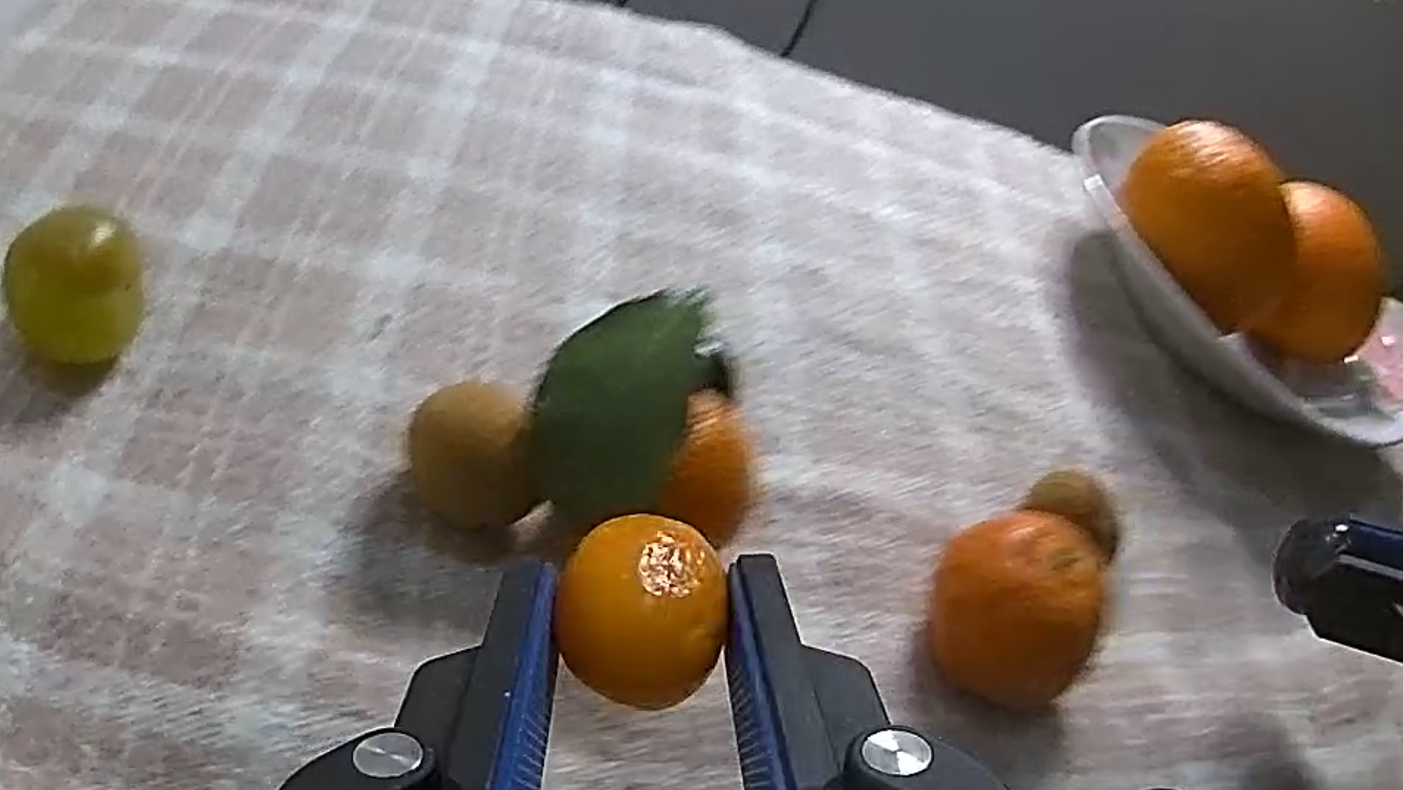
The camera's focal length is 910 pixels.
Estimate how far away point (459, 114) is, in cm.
26.3
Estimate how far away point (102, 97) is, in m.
0.23
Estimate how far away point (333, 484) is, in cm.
16.6
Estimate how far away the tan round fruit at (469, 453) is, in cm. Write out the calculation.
True size ≈ 2.8 cm
Endpoints: (457, 383), (483, 532)
Apparent size = √((483 - 457)² + (532 - 383)²) = 151 px
Depth = focal length · true size / apparent size = 910 · 2.8 / 151 = 16.9 cm
